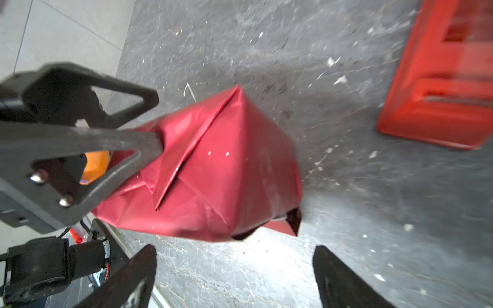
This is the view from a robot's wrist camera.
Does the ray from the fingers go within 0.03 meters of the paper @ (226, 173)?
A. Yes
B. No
B.
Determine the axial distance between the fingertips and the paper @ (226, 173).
0.009 meters
